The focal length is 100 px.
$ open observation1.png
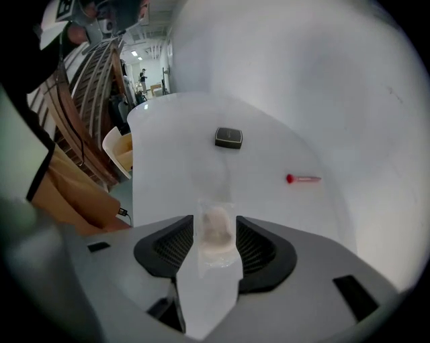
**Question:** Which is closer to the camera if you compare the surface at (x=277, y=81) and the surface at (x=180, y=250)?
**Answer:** the surface at (x=180, y=250)

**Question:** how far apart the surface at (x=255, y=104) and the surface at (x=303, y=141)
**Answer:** 30.5 centimetres

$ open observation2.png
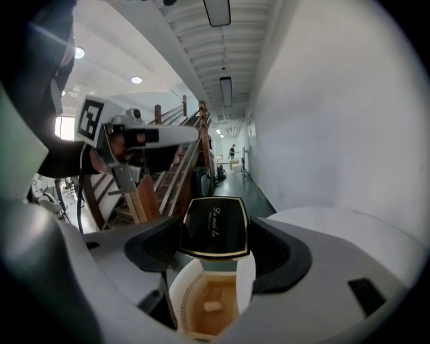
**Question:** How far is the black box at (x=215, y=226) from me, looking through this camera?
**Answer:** 10.0 centimetres

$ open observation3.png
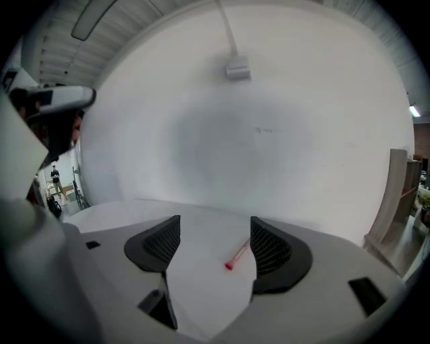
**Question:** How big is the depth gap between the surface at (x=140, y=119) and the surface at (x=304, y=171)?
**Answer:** 15.7 centimetres

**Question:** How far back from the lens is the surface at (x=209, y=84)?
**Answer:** 34.9 centimetres

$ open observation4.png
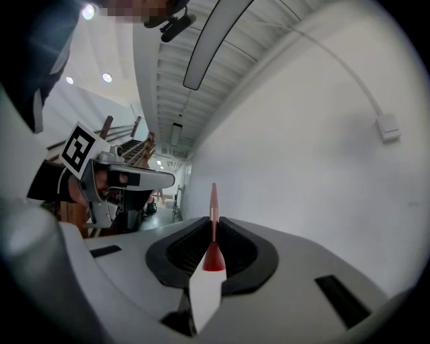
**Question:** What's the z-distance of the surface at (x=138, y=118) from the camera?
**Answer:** 336.5 centimetres

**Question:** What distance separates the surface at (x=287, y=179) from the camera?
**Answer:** 45.5 centimetres

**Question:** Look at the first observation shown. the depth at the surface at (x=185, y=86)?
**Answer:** 131.1 centimetres

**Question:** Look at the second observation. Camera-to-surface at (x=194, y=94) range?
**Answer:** 189.3 centimetres

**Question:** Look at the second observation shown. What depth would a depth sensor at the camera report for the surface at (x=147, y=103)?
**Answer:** 211.8 centimetres

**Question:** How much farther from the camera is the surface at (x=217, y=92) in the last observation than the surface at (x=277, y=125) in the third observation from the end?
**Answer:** 26.9 centimetres

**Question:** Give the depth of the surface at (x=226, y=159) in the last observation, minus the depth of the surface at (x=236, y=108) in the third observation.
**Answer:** 72.9 centimetres

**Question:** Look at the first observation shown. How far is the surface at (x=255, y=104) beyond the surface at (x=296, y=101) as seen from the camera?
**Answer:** 18.4 centimetres

